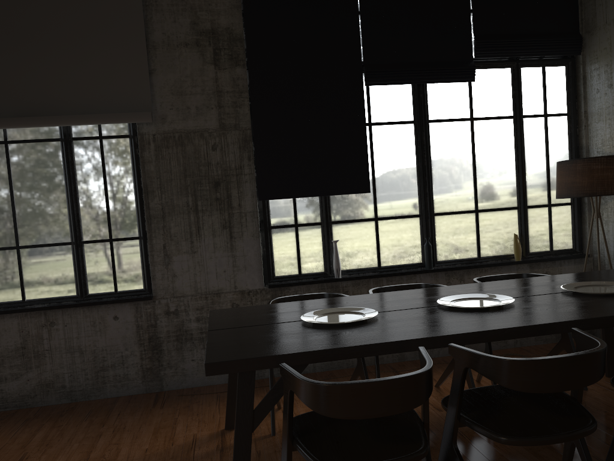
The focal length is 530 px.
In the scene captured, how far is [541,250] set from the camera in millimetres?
6221

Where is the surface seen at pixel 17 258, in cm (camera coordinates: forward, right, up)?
(529, -288, -11)

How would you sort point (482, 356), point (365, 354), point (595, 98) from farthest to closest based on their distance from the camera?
point (595, 98) > point (365, 354) > point (482, 356)

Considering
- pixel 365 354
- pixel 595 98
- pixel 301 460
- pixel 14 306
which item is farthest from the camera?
pixel 595 98

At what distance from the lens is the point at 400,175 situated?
589cm

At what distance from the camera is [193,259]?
5.48 m

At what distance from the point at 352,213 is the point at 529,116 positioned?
92.9 inches

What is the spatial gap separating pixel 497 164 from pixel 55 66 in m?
4.76

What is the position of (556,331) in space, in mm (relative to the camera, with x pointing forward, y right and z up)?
(3057, 1437, -483)

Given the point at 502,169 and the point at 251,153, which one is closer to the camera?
the point at 251,153

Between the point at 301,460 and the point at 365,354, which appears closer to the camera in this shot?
the point at 365,354

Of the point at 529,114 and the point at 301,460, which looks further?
the point at 529,114

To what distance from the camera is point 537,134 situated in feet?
20.1

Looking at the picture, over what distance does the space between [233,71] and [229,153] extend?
83 centimetres

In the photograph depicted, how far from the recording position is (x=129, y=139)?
17.7 ft

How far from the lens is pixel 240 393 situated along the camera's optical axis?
2.87 metres

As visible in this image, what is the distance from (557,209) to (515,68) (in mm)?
1696

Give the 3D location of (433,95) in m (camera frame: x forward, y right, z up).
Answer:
(5.90, 1.41, 1.69)

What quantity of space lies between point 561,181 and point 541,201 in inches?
30.0

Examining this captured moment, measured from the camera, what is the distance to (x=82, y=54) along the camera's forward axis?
5159 millimetres

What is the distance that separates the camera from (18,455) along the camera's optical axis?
4185 millimetres

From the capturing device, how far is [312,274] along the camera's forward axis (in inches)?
228

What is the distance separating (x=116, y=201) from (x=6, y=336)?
1.69 metres
